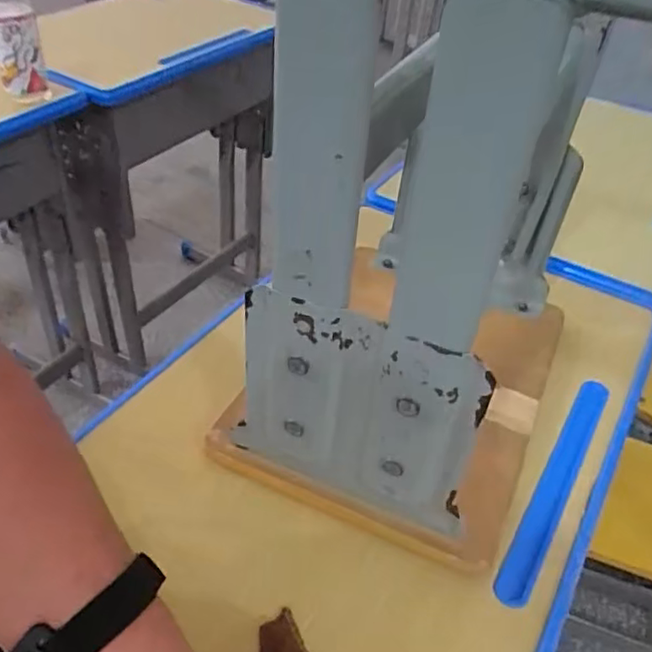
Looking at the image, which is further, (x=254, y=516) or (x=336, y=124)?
(x=336, y=124)

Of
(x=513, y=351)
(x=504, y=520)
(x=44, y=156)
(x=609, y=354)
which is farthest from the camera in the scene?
(x=44, y=156)

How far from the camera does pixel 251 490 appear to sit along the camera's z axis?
485mm

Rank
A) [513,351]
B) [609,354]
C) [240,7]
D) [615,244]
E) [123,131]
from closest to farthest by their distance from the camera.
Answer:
[513,351]
[609,354]
[615,244]
[123,131]
[240,7]

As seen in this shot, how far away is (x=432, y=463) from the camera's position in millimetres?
405

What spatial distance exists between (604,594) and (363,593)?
891 mm

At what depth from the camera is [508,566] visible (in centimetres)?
44.3

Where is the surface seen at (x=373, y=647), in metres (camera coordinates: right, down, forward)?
(0.031, 0.209, 0.399)

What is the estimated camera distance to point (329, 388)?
402 mm

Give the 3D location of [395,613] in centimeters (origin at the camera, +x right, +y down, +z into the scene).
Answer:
(4.7, 19.3, 41.3)

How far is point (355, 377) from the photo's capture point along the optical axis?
0.387 meters

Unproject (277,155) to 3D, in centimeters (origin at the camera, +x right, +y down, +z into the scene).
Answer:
(-10.9, -37.8, 140.8)

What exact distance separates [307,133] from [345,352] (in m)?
0.975

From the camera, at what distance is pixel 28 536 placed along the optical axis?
0.933 feet

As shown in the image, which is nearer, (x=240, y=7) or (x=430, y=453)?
(x=430, y=453)

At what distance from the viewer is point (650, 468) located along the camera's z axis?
93.1 cm

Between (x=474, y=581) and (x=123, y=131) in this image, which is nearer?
(x=474, y=581)

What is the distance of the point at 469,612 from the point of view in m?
0.419

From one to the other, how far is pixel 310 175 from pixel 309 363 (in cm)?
107.5

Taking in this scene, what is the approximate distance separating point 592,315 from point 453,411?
0.385 metres

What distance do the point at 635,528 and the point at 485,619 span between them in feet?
1.751

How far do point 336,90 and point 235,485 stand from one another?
0.788m

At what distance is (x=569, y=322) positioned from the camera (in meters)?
0.669
